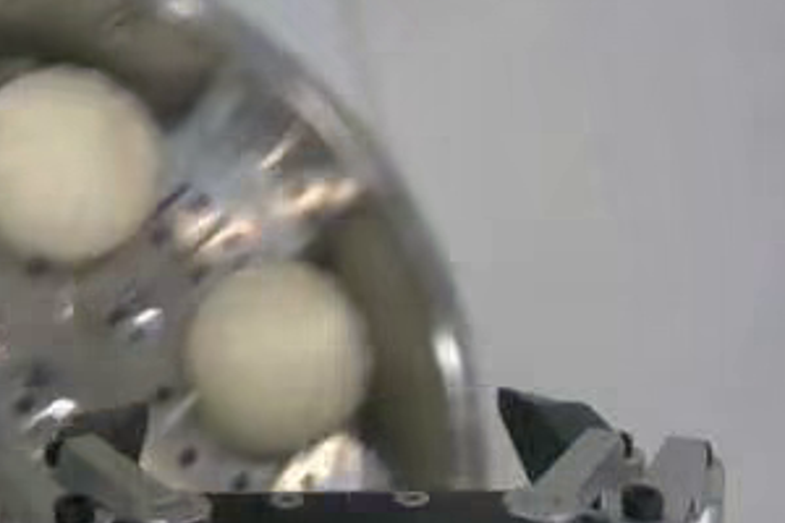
### Teleop here, how wide is the baozi so I can set the jaws? No need to be exact. Spell it out.
seventy millimetres

### Please report the distance between the lens and the baozi. No need to be exact. Spell it out.
three hundred twenty-two millimetres

